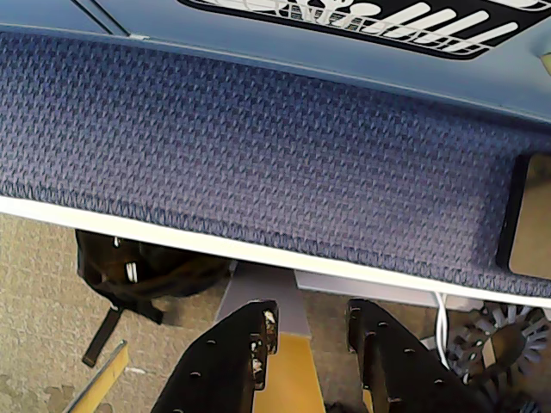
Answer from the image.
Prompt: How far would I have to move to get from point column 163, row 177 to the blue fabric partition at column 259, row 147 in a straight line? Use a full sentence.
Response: The segment joining point column 163, row 177 and the blue fabric partition at column 259, row 147 has a length of 4.9 centimetres.

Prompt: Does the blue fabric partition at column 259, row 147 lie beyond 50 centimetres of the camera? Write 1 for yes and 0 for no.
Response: 0

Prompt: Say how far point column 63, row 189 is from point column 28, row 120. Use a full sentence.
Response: The Euclidean distance from point column 63, row 189 to point column 28, row 120 measures 3.7 centimetres.

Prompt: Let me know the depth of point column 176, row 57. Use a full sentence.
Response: Point column 176, row 57 has a depth from the camera of 26.3 centimetres.

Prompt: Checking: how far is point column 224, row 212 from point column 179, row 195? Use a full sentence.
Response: Between point column 224, row 212 and point column 179, row 195, the distance is 2.3 centimetres.

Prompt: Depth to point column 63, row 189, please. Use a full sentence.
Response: Measured from the camera, point column 63, row 189 is 27.1 centimetres away.

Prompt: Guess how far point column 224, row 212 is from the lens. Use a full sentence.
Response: The distance between the camera and point column 224, row 212 comes out to 27.5 centimetres.

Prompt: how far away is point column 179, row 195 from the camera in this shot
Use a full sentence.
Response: Looking through the camera, point column 179, row 195 is about 27.2 centimetres away.

